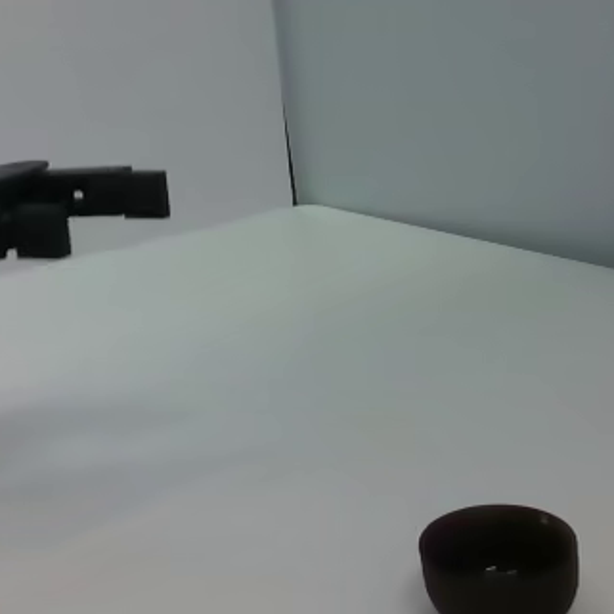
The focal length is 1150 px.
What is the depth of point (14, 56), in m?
0.893
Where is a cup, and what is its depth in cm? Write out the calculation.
Pixel: (498, 565)
Edges: (423, 576), (578, 576)
Apparent size = 578 - 423 = 155 px
True size: about 4.8 cm
Depth = focal length * true size / apparent size = 1150 * 4.8 / 155 = 35.6 cm
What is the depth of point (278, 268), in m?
0.857
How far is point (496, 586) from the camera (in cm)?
35.8
